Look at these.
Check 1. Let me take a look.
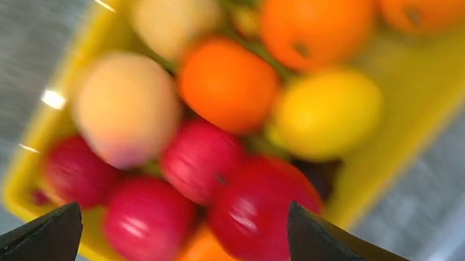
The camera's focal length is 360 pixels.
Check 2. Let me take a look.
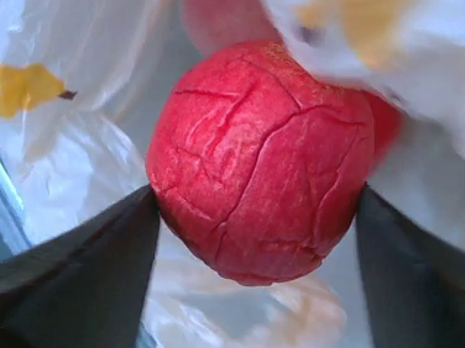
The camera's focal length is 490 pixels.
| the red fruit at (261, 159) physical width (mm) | 59 |
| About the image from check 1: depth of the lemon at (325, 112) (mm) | 246 |
